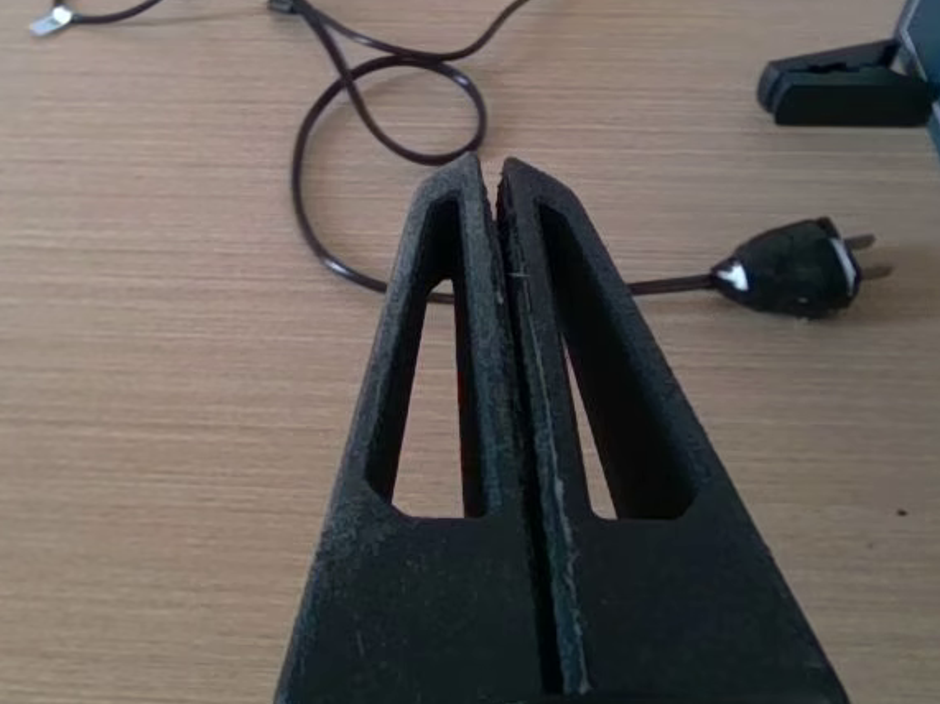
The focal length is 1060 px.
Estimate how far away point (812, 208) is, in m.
0.370
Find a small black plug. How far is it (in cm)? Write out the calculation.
Location: (789, 273)
Edge pixels: (778, 229), (822, 316)
Size in the image = √((822 − 778)² + (316 − 229)²) = 97 px
True size ≈ 3.0 cm
Depth = focal length × true size / size in the image = 1060 × 3.0 / 97 = 32.8 cm
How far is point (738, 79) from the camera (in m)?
0.416
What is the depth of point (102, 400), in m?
0.318
